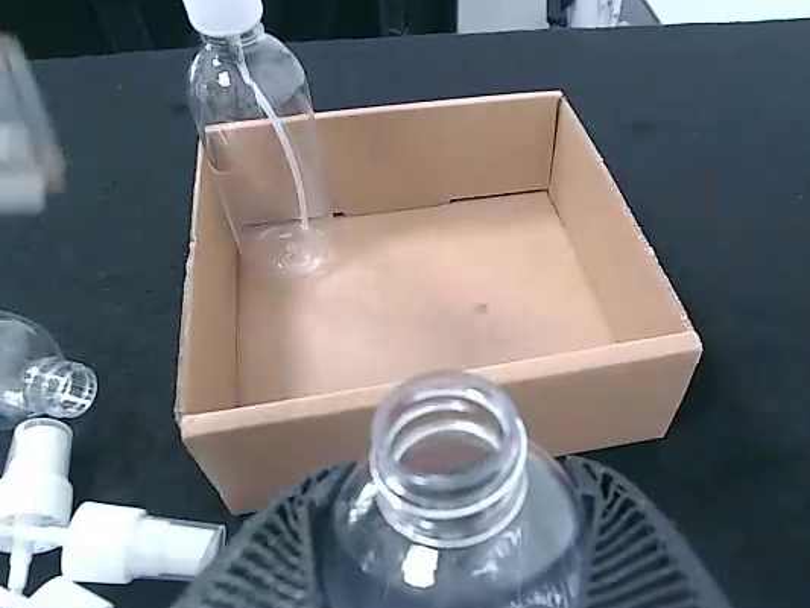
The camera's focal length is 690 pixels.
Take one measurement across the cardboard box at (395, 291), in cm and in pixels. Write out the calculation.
Real size ≈ 14.7 cm
Opposite edges: (181, 330), (649, 247)
Size in pixels = √((649 - 181)² + (330 - 247)²) = 475 px
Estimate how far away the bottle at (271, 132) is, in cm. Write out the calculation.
Real size ≈ 3.9 cm
Opposite edges: (203, 144), (314, 125)
Size in pixels = √((314 - 203)² + (144 - 125)²) = 113 px
Distance from the camera = focal length × real size / size in pixels = 690 × 3.9 / 113 = 23.8 cm
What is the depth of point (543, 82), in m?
0.35
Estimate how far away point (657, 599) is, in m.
0.09
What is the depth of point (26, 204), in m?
0.30
